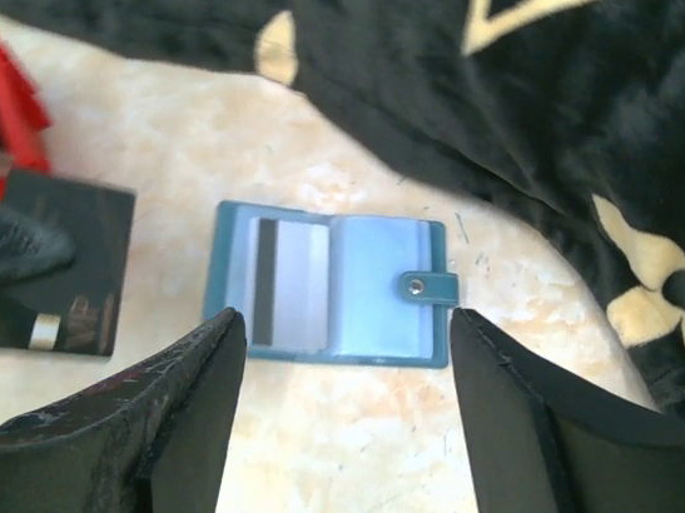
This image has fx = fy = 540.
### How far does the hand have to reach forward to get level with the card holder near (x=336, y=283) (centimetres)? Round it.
That'd be 13 centimetres.

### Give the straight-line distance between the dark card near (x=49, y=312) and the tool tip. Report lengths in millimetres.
Roughly 141 millimetres.

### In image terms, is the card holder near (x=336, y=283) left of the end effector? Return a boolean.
True

